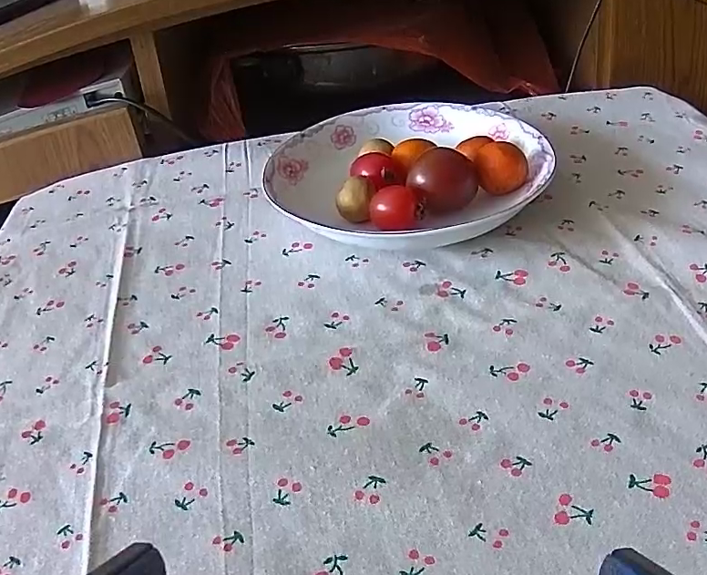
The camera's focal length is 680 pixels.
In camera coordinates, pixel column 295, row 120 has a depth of 24.7 inches.
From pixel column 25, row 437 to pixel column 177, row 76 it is 14.8 inches.
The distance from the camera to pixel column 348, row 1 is 25.0 inches.
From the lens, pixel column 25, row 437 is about 11.7 inches away.
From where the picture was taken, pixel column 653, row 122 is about 19.3 inches away.
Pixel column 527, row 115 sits 20.3 inches from the camera.
